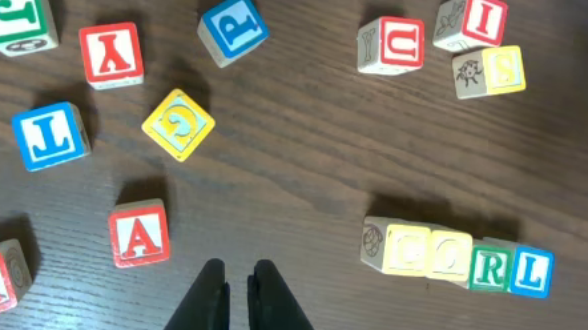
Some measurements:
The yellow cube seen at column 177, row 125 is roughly 3.0 cm across.
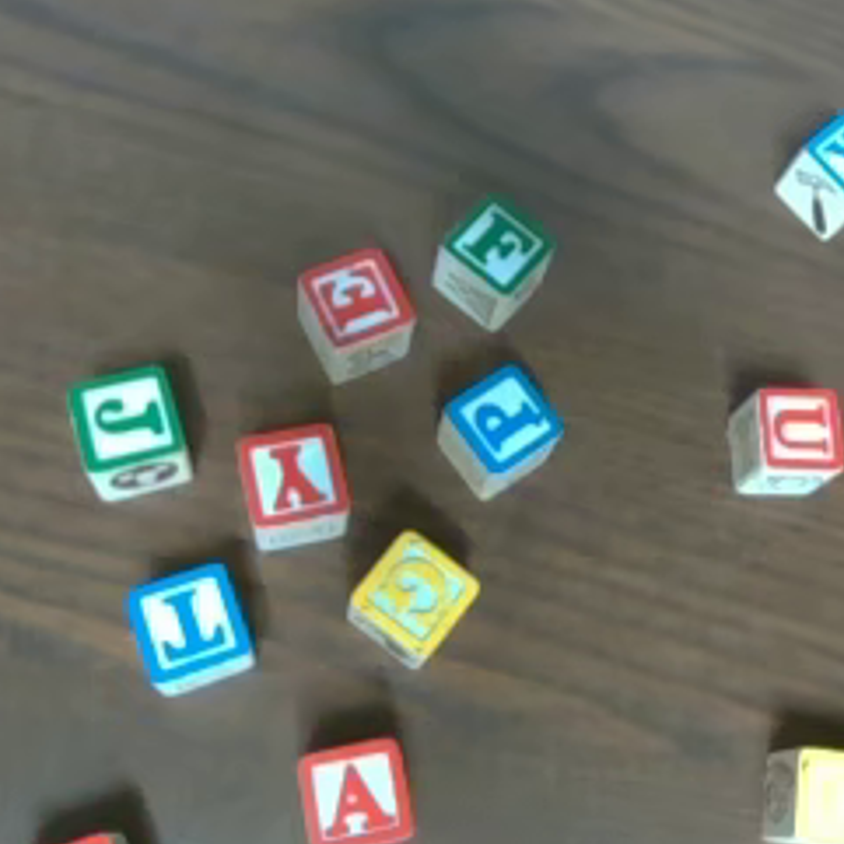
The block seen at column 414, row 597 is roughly 3.1 cm across.
